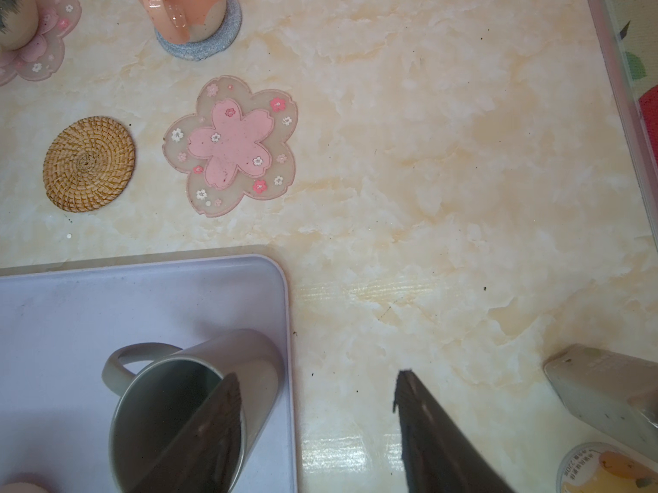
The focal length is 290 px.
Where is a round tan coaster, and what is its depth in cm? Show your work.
Location: (91, 153)
Opposite edges: (88, 117), (88, 210)
Apparent size = 210 − 117 = 93 px
Actual size ≈ 10.6 cm
Distance = focal length × actual size / apparent size = 290 × 10.6 / 93 = 33.1 cm
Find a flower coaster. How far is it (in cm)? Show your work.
Location: (223, 144)
Opposite edges: (169, 162), (296, 121)
Apparent size = √((296 − 169)² + (162 − 121)²) = 133 px
Actual size ≈ 14.8 cm
Distance = focal length × actual size / apparent size = 290 × 14.8 / 133 = 32.3 cm
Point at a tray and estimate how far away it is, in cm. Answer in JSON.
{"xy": [11, 408], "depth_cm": 28.3}
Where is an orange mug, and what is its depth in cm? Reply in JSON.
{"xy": [183, 3], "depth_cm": 28.6}
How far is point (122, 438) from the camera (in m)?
0.166
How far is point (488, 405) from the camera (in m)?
0.252
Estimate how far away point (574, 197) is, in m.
0.280
